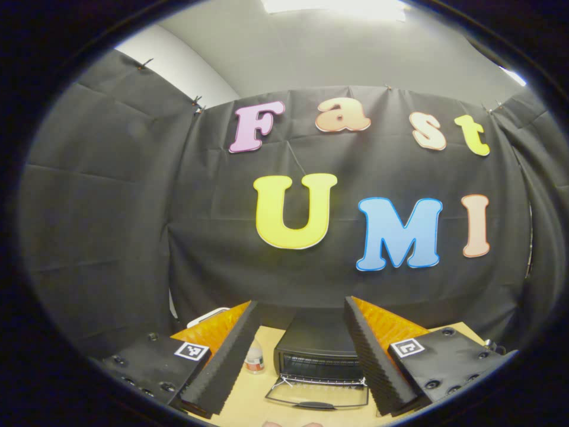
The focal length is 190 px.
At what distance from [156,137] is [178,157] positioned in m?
0.206

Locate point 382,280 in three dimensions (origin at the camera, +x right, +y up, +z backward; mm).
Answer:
(371, -294, -616)

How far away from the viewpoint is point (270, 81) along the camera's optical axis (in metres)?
1.906

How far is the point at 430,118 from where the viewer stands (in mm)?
610

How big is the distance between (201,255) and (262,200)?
0.433 meters

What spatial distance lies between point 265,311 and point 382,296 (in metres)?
0.498

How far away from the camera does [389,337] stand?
72mm

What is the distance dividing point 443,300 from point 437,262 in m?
0.214

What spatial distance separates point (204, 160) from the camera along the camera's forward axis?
929mm

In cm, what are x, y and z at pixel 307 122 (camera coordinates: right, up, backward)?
(10.2, 48.2, -78.5)

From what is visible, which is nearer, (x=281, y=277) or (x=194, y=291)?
(x=281, y=277)

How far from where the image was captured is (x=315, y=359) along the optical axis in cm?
32.2

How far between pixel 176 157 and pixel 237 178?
0.490m

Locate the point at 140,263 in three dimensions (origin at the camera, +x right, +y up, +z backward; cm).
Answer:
(-69.6, -26.1, -68.8)

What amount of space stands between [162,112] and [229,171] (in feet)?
2.248

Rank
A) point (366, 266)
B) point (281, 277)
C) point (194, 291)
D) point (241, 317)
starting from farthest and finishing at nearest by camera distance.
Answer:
point (194, 291) → point (281, 277) → point (366, 266) → point (241, 317)

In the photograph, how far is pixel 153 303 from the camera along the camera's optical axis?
2.270 ft

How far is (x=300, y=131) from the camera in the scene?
78.9cm

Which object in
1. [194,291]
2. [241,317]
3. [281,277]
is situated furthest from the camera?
[194,291]

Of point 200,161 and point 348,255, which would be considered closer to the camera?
point 348,255

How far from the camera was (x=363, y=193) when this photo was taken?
68.4 centimetres

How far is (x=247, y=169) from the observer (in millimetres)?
838
